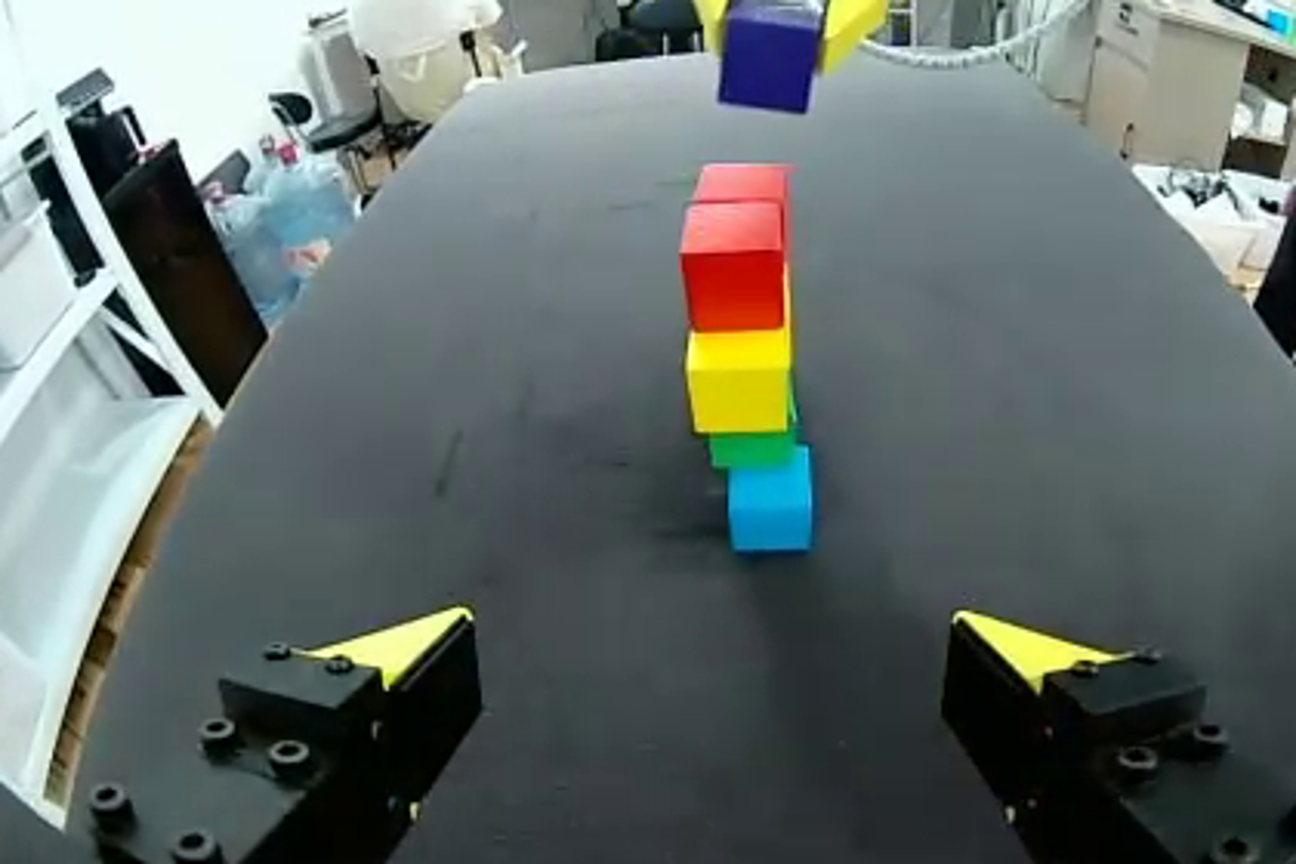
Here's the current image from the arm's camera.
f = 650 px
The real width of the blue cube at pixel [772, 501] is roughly 3 cm.
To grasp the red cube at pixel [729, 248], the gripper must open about 3 cm.
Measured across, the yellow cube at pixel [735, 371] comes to 3 cm.
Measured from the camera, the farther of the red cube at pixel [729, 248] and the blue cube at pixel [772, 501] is the blue cube.
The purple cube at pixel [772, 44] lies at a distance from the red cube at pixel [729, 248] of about 7 cm.
